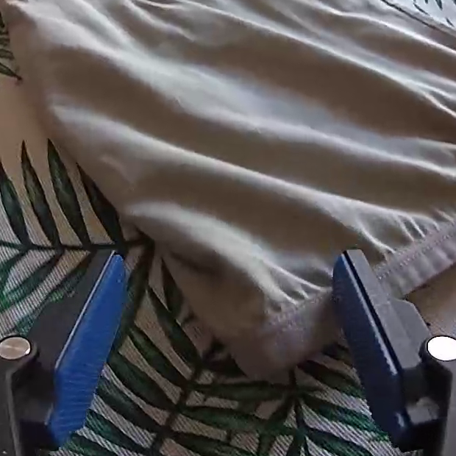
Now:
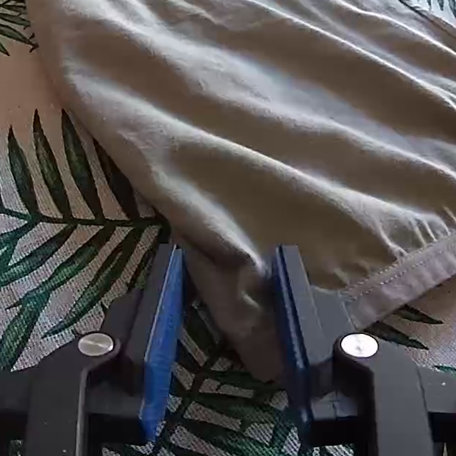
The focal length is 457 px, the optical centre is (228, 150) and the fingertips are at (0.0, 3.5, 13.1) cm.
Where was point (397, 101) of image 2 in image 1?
[378, 102]
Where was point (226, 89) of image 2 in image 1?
[205, 106]
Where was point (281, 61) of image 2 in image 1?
[259, 72]
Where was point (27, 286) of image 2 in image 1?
[21, 312]
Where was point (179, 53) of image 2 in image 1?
[157, 74]
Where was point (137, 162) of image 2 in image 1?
[119, 186]
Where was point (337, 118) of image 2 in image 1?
[317, 125]
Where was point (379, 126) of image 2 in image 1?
[359, 128]
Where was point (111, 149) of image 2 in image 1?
[94, 175]
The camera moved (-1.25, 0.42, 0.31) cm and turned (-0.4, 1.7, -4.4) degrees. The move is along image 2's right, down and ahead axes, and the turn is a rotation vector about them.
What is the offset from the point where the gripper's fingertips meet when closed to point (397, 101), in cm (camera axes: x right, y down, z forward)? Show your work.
Match in image 1: (378, 102)
Lens distortion: too large to triangulate
Estimated depth ≈ 17.5 cm
Right of the camera ≈ 6.8 cm
Down from the camera ≈ -2.0 cm
Offset = (right, down, depth) - fingertips = (6.8, -2.0, 17.5) - (0.0, 3.5, 13.1) = (6.8, -5.5, 4.4) cm
Would closing now pinch that exact spot? no
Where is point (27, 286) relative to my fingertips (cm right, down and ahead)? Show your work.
Match in image 1: (21, 312)
Lens distortion: too large to triangulate
Estimated depth ≈ 11.6 cm
Right of the camera ≈ -5.7 cm
Down from the camera ≈ 3.8 cm
Offset = (right, down, depth) - fingertips = (-5.7, 3.8, 11.6) - (0.0, 3.5, 13.1) = (-5.7, 0.3, -1.5) cm
Would closing now pinch that exact spot? no
